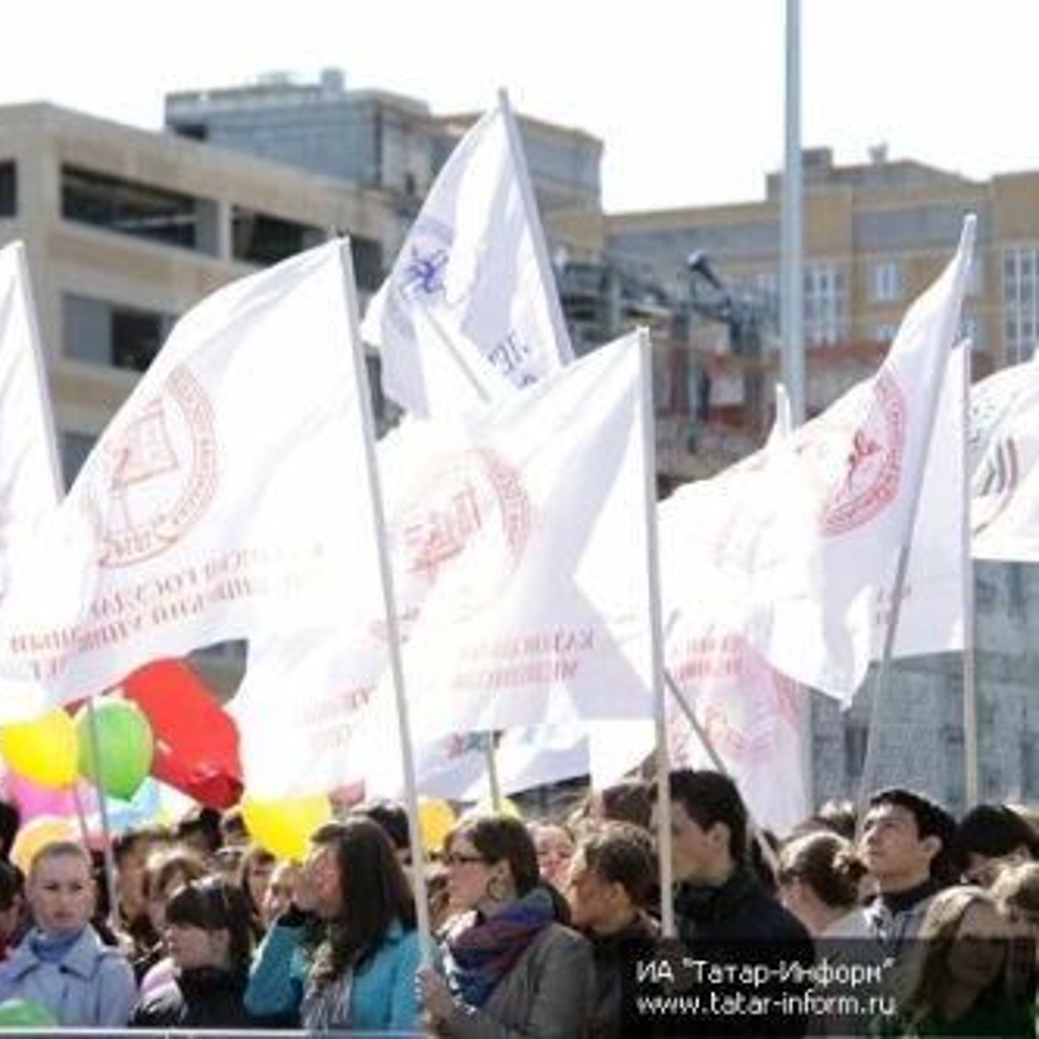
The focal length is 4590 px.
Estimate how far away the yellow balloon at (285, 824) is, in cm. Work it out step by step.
Endpoints: (239, 809), (331, 809)
Real size ≈ 33.7 cm
Size in the image = 331 − 239 = 92 px
Distance = focal length × real size ÷ size in the image = 4590 × 33.7 ÷ 92 = 1681.3 cm
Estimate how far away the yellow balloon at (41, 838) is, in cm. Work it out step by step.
Endpoints: (11, 861), (76, 821)
Real size ≈ 28.5 cm
Size in the image = √((76 − 11)² + (861 − 821)²) = 76 px
Distance = focal length × real size ÷ size in the image = 4590 × 28.5 ÷ 76 = 1721.2 cm
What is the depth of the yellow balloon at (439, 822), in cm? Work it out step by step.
Endpoints: (436, 798), (436, 852)
Real size ≈ 20.7 cm
Size in the image = 852 − 798 = 54 px
Distance = focal length × real size ÷ size in the image = 4590 × 20.7 ÷ 54 = 1759.5 cm
